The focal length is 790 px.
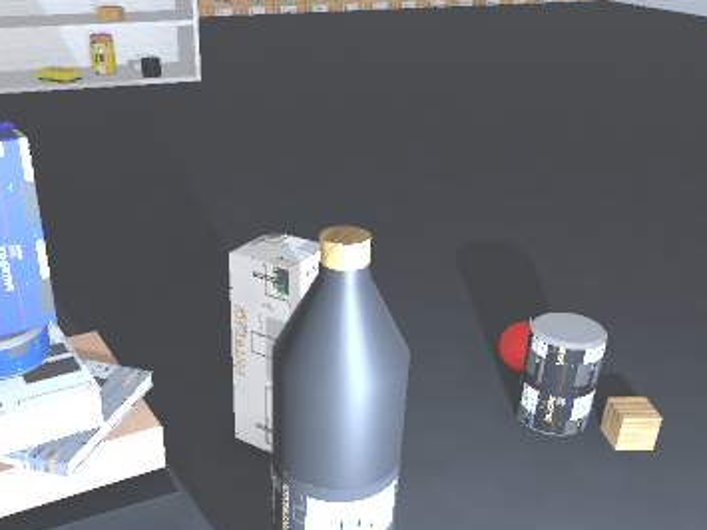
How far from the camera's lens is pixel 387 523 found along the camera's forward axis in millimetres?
529

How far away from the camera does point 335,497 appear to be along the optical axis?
0.494 meters

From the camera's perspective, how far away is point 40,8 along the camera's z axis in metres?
2.434

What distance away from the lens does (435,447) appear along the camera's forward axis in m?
0.796

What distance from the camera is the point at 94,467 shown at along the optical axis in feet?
2.049

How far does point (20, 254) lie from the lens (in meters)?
0.598

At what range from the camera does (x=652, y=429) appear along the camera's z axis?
0.801 meters

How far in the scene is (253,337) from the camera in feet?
2.391
